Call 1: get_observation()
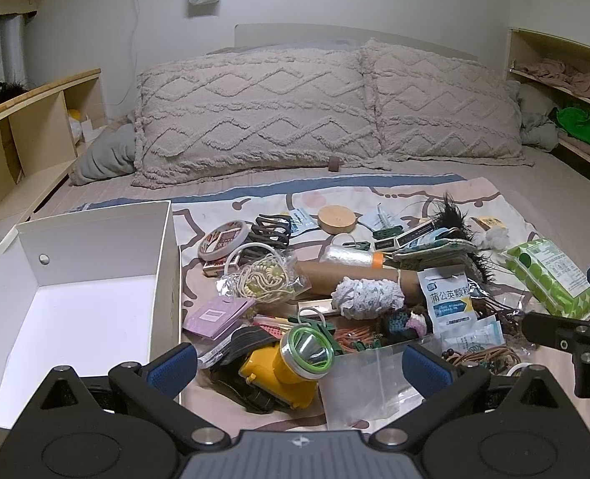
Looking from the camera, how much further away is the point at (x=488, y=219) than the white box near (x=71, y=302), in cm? 17.4 cm
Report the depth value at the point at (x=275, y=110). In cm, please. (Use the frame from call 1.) 74.4 cm
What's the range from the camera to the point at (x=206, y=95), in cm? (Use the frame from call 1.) 71.1 cm
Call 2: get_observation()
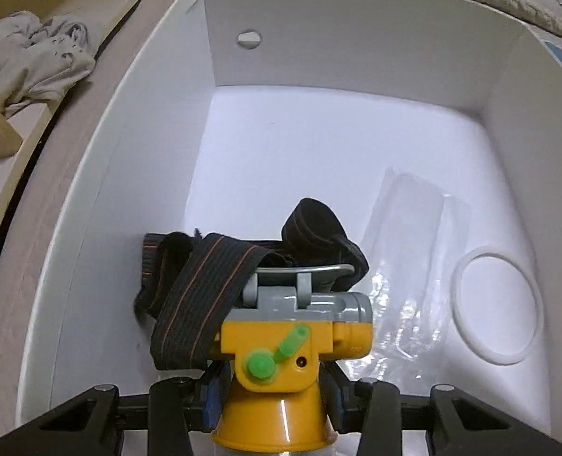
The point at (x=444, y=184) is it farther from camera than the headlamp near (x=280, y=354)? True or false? true
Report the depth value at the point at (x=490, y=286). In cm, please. 20.4 cm
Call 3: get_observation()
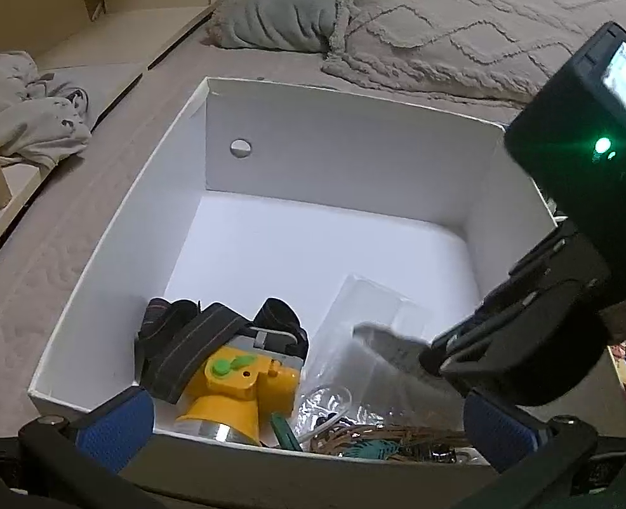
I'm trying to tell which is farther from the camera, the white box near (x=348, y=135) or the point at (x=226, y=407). the white box near (x=348, y=135)
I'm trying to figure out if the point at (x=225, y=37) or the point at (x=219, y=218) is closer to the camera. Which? the point at (x=219, y=218)
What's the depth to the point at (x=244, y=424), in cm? 23.1 cm
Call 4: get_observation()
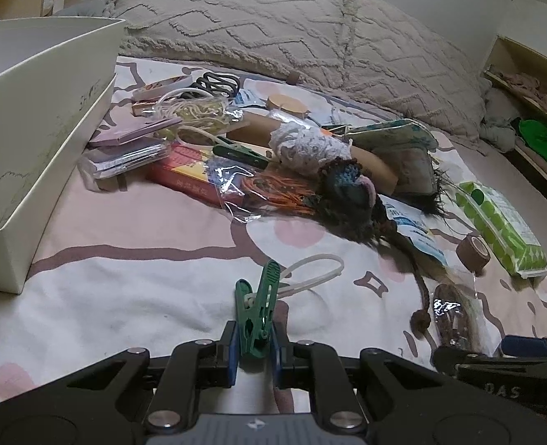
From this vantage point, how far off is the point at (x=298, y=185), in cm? 28.0 cm
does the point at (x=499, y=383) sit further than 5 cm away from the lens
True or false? true
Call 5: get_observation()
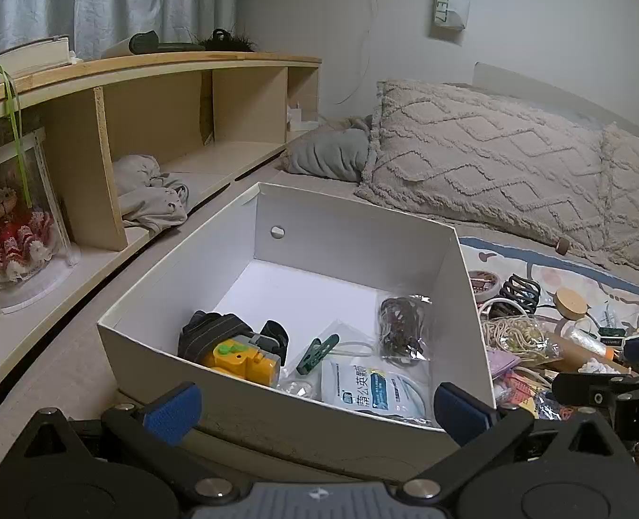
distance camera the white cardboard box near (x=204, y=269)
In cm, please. 35.2 cm
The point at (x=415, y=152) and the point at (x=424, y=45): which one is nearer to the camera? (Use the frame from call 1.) the point at (x=415, y=152)
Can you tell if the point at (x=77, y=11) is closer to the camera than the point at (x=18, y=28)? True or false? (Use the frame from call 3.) false
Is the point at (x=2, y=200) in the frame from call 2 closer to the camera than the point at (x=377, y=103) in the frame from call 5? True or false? true
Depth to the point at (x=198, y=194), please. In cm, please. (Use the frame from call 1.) 68.8 cm
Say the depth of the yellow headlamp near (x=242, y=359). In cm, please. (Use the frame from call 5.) 27.1 cm
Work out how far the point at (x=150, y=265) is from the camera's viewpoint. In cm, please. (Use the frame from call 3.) 29.7 cm
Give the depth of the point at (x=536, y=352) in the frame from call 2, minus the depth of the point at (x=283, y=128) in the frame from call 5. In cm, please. -82.9 cm
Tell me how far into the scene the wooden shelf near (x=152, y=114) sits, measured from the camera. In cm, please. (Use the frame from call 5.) 76.6 cm
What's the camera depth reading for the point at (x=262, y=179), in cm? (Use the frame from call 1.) 73.8 cm
